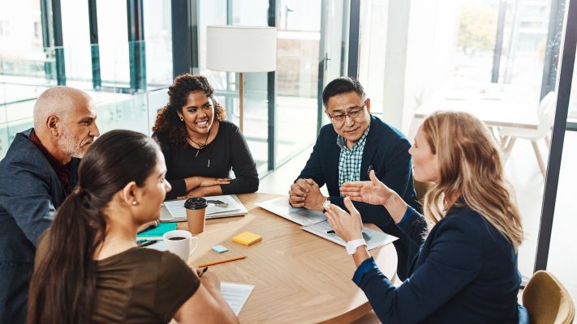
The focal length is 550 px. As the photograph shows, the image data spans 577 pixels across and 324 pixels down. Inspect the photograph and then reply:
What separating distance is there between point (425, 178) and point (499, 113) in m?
1.87

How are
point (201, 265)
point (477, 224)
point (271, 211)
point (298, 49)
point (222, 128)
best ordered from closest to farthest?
point (477, 224), point (201, 265), point (271, 211), point (222, 128), point (298, 49)

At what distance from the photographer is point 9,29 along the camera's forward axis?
272cm

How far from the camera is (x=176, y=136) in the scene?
2.90 meters

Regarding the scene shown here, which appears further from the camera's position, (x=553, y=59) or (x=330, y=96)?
(x=553, y=59)

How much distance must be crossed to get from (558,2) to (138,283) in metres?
2.96

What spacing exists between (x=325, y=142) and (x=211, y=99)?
0.70 meters

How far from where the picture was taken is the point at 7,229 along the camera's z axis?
1.79m

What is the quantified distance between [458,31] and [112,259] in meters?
2.82

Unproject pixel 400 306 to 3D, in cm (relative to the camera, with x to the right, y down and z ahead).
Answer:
(31, 40, 153)

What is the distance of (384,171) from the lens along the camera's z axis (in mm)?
2627

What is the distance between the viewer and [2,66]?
2609mm

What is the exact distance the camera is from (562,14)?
3137 mm

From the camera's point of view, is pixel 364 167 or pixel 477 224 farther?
pixel 364 167

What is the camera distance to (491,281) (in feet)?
4.96

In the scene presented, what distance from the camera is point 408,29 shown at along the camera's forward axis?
3.64 metres

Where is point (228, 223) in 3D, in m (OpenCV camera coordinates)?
(-0.25, 0.25, 2.27)

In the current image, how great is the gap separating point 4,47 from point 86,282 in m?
1.96

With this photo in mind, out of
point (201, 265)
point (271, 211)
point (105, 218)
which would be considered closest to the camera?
point (105, 218)

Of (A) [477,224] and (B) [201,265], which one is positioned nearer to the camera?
(A) [477,224]

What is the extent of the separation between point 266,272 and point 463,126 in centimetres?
78

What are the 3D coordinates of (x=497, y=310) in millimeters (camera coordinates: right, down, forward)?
(592, 421, 1553)

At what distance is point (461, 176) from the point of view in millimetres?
1596
